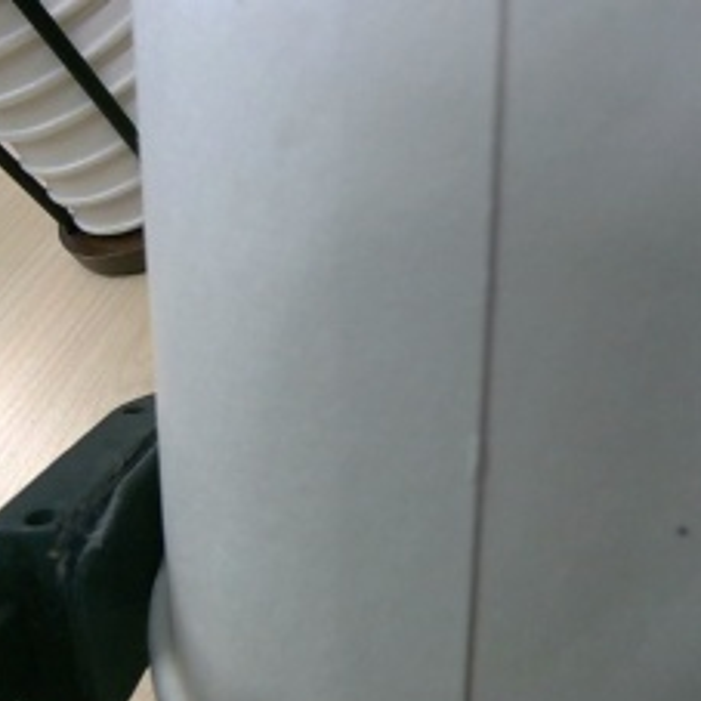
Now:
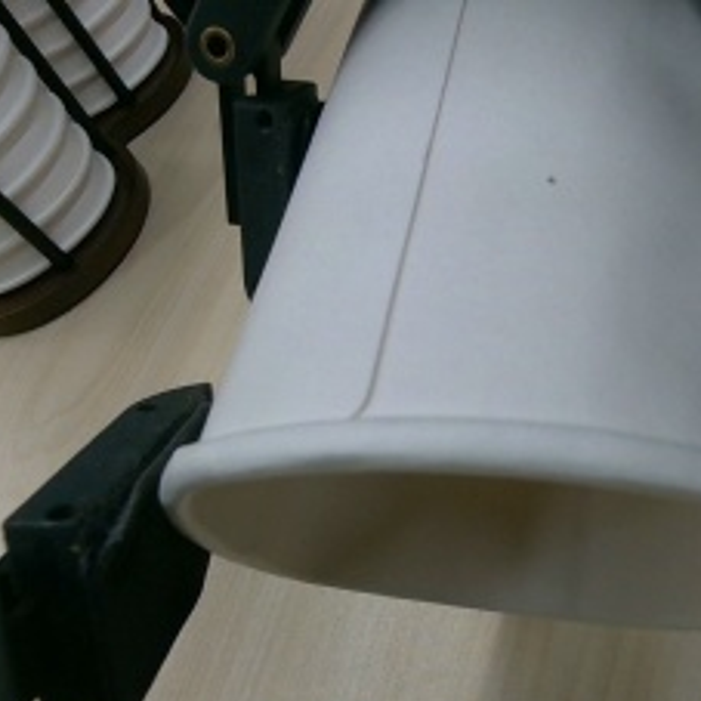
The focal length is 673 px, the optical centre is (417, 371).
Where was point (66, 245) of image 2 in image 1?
hidden
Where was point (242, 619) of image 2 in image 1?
hidden
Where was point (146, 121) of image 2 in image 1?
hidden
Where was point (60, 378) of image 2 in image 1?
hidden
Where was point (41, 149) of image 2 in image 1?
hidden
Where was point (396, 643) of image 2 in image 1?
hidden
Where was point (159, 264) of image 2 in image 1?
hidden
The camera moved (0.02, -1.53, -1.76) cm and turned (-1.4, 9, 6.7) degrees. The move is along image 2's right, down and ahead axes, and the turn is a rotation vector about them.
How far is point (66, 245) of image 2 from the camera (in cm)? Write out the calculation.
In image 1: hidden, so can't triangulate
Depth by eye ≈ 26.1 cm
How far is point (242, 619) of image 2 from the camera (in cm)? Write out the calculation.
In image 1: hidden, so can't triangulate
Depth by eye ≈ 18.2 cm
